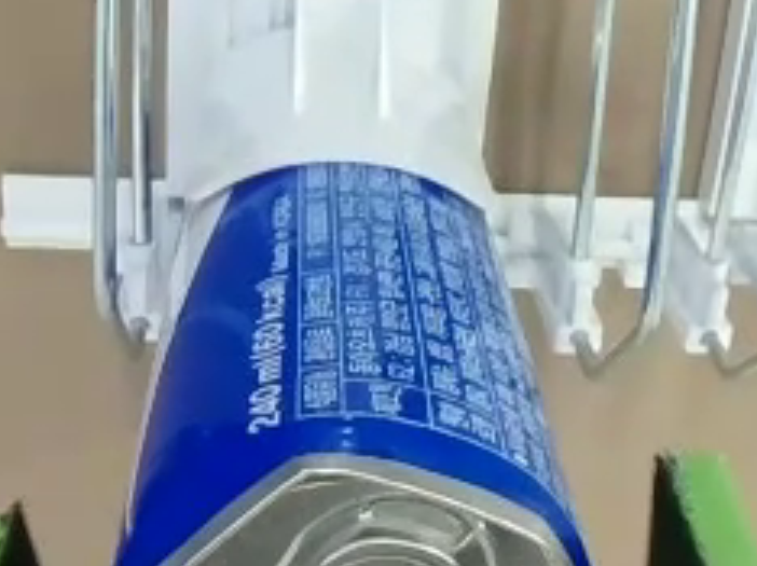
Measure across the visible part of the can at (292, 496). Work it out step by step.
Real span ≈ 4.6 cm
Opposite edges: (121, 546), (543, 424)
Span in the image = √((543 - 121)² + (546 - 424)²) = 439 px
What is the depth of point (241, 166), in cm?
17.8
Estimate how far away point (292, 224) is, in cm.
15.0
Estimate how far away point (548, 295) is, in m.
0.253
